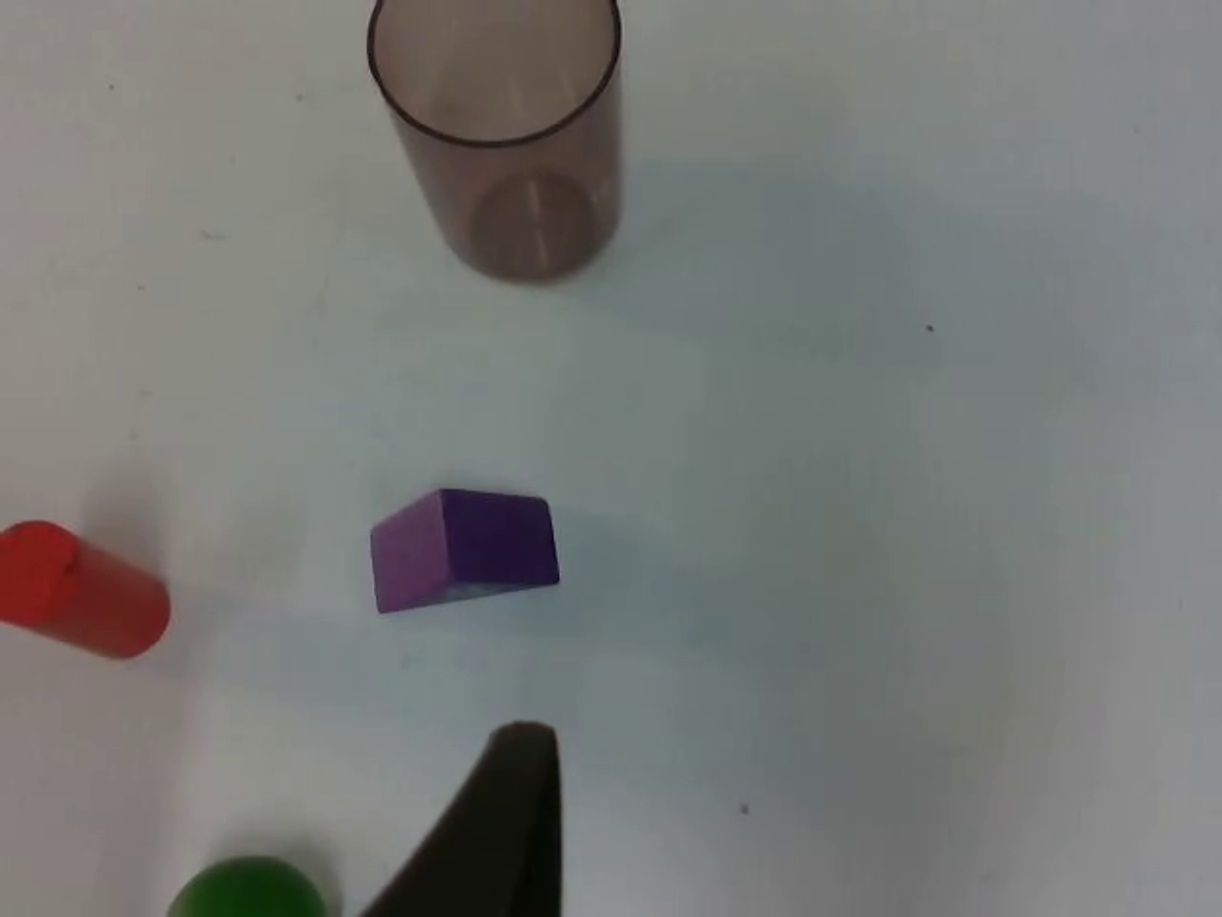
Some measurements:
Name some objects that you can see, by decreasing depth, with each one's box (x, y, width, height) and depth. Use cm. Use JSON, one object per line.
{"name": "brown transparent cup", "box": [369, 0, 253, 281], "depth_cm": 38.4}
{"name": "purple block", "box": [370, 489, 189, 124], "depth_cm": 34.1}
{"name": "red cylinder", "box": [0, 522, 170, 137], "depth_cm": 31.5}

